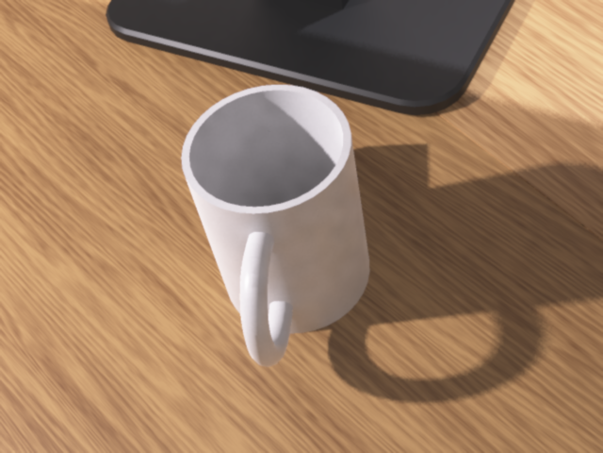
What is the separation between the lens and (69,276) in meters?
0.436

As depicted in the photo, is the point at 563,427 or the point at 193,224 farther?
the point at 193,224

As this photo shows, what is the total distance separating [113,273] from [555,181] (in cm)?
21.0

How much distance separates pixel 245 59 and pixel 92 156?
3.75 inches

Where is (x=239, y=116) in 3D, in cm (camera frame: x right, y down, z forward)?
(-2.5, -4.5, 37.9)

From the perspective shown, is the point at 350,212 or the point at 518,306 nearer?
the point at 350,212

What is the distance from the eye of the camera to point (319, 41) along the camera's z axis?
0.494 meters

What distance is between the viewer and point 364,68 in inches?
18.79

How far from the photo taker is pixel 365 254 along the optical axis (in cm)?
39.8

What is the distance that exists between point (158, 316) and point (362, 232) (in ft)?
0.331

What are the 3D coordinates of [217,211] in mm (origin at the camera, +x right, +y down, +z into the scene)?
(-31, -5, 342)

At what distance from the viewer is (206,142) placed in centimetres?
37.3

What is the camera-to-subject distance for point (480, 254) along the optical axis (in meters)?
0.411

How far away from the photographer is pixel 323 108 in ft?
1.198

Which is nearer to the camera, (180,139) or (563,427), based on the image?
(563,427)

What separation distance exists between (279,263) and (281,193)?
7.0 centimetres

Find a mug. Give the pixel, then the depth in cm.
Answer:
[298, 234], 34.6 cm

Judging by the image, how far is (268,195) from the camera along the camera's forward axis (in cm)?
42.1
